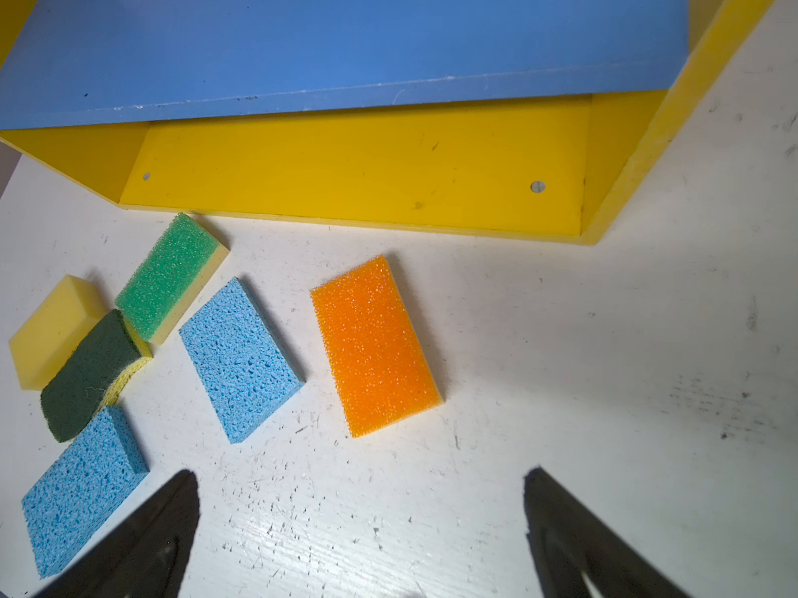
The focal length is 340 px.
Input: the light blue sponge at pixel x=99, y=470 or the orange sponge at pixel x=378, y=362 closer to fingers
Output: orange sponge
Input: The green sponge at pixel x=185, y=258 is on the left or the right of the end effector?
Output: left
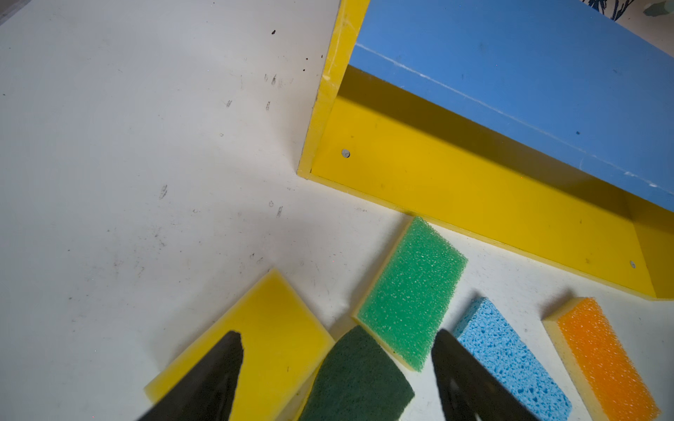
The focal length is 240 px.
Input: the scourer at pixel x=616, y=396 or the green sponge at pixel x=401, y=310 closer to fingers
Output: green sponge
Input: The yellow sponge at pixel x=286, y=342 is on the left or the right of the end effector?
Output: left
